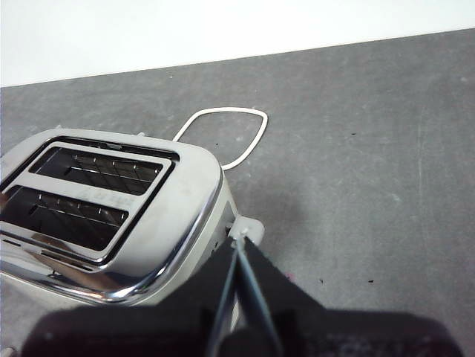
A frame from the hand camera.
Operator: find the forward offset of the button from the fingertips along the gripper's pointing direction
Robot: around 139 mm
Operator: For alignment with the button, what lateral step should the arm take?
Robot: 3 mm right
